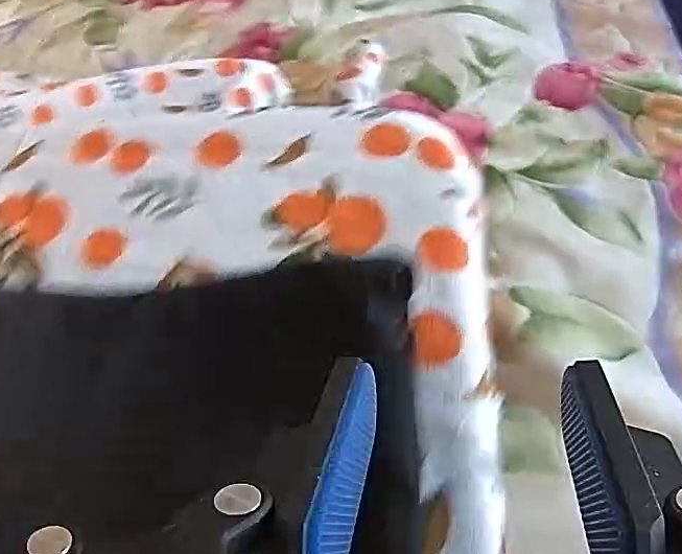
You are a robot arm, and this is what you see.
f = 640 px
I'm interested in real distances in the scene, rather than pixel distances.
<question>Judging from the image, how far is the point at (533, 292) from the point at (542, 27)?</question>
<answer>I'd say 0.405 meters.</answer>
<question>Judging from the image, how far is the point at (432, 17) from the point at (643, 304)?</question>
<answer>I'd say 0.455 meters.</answer>
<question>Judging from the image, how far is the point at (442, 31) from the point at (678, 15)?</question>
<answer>I'd say 0.346 meters.</answer>
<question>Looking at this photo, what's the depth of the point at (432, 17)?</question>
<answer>Depth: 0.753 meters.</answer>
